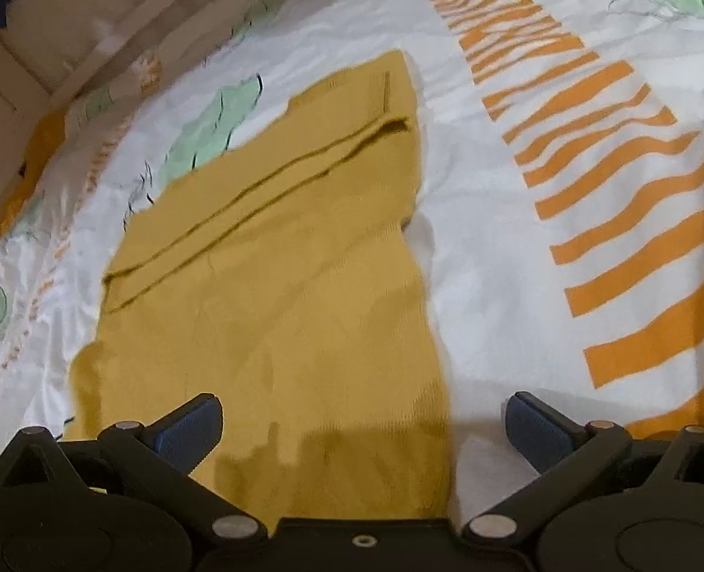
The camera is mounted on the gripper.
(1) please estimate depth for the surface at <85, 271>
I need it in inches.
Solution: 21.4
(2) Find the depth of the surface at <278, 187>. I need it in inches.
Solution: 13.9
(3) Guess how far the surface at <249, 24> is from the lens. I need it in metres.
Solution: 0.847
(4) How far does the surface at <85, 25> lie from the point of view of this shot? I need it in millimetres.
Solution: 1015
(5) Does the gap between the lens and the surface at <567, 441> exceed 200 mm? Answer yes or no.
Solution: no
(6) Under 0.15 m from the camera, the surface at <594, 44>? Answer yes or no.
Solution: no
